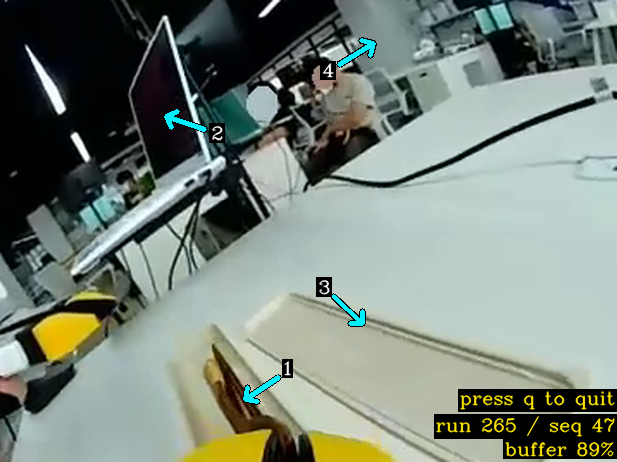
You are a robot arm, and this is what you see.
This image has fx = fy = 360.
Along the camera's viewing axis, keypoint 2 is 57.0 cm out.
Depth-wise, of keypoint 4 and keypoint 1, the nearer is keypoint 1.
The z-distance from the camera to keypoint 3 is 22.5 cm.
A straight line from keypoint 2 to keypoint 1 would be 51.8 cm long.
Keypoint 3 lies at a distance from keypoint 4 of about 589.7 cm.
